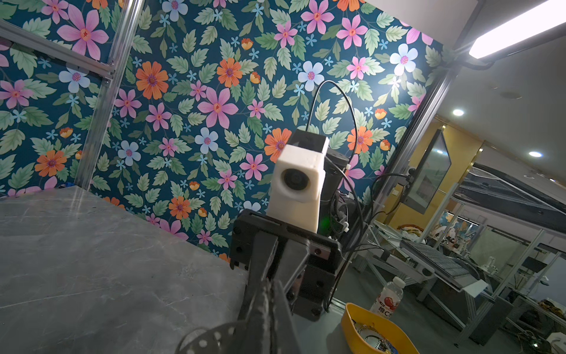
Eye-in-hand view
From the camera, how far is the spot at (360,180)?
71.3 cm

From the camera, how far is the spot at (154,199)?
77.0 cm

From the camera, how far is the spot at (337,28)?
63.4 cm

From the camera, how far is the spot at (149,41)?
67.9 cm

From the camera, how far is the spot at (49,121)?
58.1 cm

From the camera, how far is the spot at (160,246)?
63.3 cm

